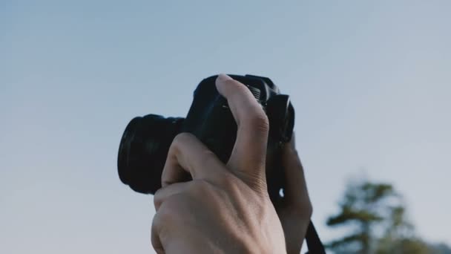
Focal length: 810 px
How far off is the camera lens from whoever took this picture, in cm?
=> 66.3
